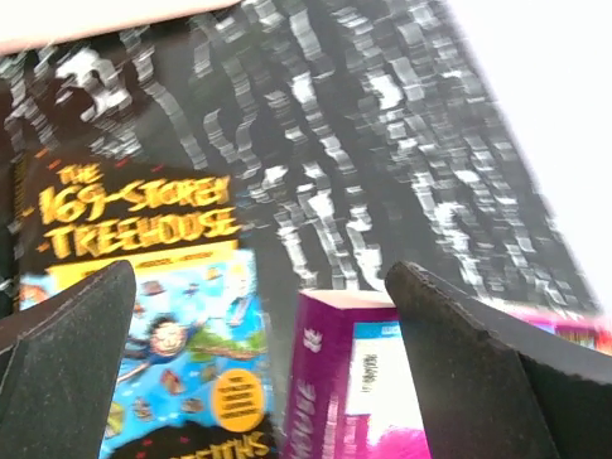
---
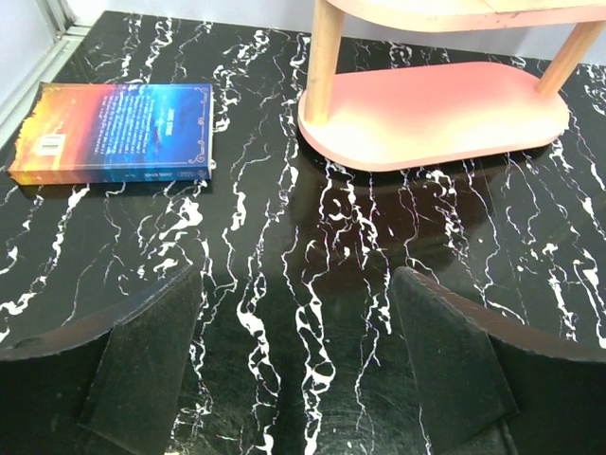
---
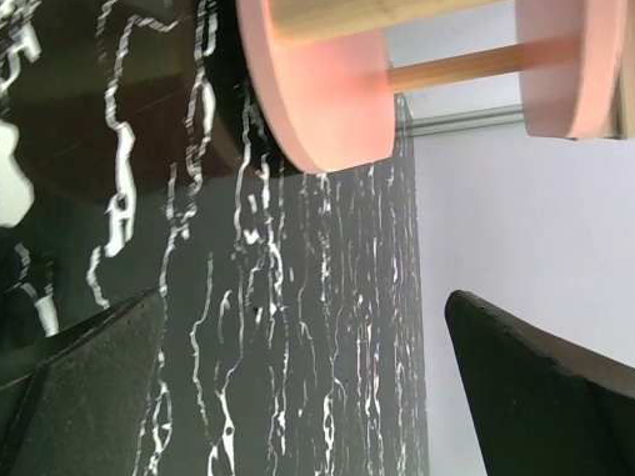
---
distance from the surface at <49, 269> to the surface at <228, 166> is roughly one hundred twenty-eight millimetres
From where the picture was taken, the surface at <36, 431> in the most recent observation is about seventy-nine millimetres away.
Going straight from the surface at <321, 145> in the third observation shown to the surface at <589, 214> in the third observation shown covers seven hundred forty millimetres.
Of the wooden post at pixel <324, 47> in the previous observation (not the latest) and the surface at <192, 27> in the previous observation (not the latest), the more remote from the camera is the surface at <192, 27> in the previous observation (not the latest).
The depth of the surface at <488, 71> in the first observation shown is seven hundred eleven millimetres.
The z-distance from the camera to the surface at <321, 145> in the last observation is three hundred thirty-five millimetres.
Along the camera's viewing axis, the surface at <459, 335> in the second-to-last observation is ninety millimetres out.
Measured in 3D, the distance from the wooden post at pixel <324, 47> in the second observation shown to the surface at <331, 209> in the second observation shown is one hundred sixty-nine millimetres.
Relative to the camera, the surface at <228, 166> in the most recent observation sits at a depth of two hundred sixty-six millimetres.
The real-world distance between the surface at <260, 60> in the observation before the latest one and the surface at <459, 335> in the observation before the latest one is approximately five hundred seventy-nine millimetres.
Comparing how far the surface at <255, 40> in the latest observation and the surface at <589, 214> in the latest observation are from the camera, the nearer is the surface at <255, 40> in the latest observation.
